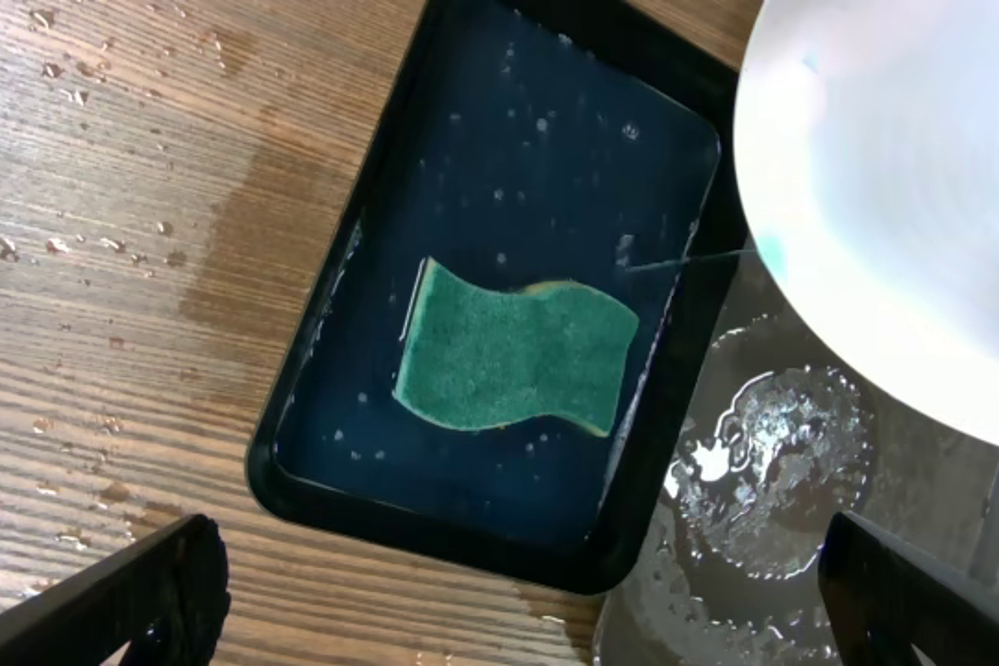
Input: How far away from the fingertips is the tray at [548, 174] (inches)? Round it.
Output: 10 in.
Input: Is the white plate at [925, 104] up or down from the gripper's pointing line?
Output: Up.
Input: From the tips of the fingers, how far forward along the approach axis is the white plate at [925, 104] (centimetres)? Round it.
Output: 12 cm.
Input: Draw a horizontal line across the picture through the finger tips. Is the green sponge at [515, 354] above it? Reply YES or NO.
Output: YES.
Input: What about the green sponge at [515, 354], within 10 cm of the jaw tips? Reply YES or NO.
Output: NO.
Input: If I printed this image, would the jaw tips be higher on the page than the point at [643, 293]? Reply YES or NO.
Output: NO.
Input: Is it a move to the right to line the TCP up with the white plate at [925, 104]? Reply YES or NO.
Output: YES.
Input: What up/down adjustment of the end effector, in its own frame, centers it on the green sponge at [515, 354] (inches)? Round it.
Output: Down 2 in.
